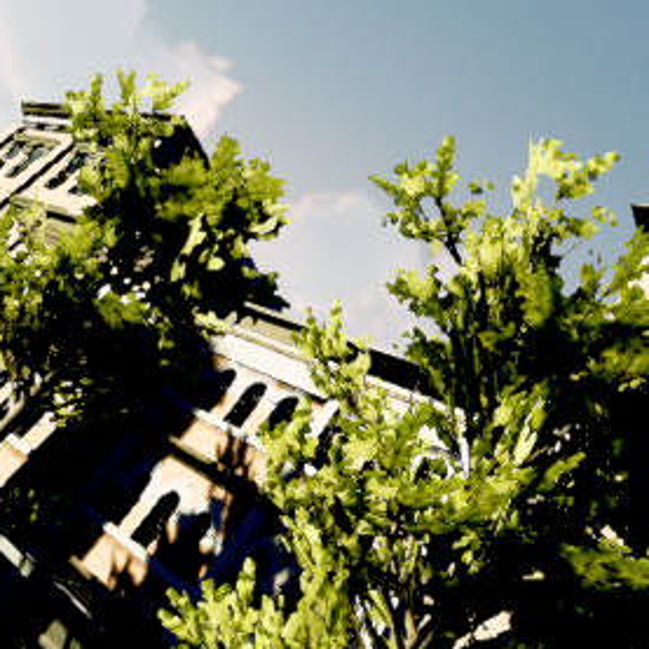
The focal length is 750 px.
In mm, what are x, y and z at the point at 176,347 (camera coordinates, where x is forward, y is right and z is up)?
(12271, -2412, -285)

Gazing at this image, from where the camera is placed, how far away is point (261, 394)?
54.9ft

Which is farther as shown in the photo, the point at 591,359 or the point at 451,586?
the point at 591,359

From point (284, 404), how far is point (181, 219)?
17.4ft

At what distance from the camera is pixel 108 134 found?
44.2 feet

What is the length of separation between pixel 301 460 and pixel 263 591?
496cm

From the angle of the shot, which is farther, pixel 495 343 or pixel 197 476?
pixel 197 476

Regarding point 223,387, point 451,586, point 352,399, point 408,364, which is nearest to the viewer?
point 451,586

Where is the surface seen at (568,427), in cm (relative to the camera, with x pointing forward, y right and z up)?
(956, 285, -110)

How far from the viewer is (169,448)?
53.7 feet

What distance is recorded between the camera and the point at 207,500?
49.8ft

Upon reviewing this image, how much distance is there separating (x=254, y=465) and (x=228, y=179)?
223 inches

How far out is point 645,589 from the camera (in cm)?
761

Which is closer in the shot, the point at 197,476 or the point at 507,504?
the point at 507,504

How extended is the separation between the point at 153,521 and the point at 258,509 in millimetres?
2521

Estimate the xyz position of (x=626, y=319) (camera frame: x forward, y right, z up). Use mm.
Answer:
(8321, 3162, 139)

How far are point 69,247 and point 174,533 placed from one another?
6.20 metres

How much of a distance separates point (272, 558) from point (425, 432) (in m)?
3.39

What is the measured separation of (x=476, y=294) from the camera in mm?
9445

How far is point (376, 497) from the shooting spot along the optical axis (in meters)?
7.53

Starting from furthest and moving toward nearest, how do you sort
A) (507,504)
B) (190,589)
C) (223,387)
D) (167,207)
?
(223,387)
(190,589)
(167,207)
(507,504)

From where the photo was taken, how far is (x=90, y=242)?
1218cm

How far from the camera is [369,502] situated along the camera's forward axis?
7.12m
